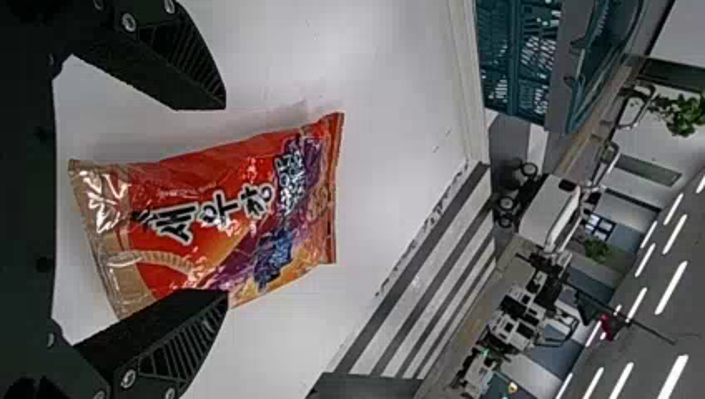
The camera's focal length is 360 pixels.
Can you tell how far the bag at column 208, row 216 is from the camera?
Approximately 9.4 inches
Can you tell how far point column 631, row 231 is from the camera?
Approximately 504.1 inches
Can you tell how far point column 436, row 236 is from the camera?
Approximately 124.1 inches
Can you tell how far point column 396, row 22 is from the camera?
Approximately 15.0 inches
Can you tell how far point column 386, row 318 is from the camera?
Approximately 123.9 inches
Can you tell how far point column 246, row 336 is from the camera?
Approximately 16.9 inches
